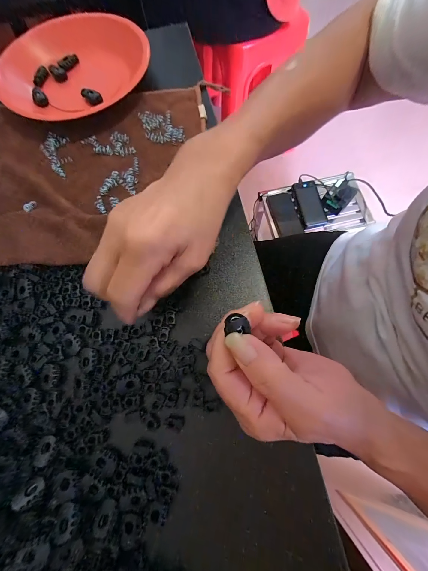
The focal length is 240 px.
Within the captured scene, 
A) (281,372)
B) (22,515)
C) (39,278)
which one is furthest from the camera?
(39,278)

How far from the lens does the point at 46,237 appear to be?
24.3cm

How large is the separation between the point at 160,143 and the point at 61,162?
4.70 inches

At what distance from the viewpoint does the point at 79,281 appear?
239 mm

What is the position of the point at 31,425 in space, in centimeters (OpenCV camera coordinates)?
(-15.2, 11.7, 19.8)

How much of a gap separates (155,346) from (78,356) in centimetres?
7.1

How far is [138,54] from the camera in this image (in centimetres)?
30.5

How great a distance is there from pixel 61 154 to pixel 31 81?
132 millimetres

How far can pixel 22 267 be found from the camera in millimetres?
237

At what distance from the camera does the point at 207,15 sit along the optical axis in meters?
0.67

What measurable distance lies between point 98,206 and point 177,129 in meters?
0.13

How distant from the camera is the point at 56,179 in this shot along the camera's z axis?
0.28 meters

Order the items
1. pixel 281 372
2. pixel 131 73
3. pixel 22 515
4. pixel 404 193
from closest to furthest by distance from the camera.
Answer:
pixel 281 372 < pixel 22 515 < pixel 131 73 < pixel 404 193

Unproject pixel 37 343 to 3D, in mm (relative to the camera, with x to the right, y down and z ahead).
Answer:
(-166, 54, 222)

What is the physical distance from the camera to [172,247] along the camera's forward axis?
15.2 centimetres

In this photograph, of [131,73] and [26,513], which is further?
[131,73]

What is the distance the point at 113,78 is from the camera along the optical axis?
1.092 feet

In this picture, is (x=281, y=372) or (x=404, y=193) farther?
(x=404, y=193)

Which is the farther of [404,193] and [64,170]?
[404,193]

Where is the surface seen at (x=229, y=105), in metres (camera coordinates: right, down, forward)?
(0.062, -0.724, 0.954)

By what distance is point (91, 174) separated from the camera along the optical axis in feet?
0.91

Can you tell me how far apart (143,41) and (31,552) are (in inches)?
20.45

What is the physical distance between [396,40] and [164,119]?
230 millimetres
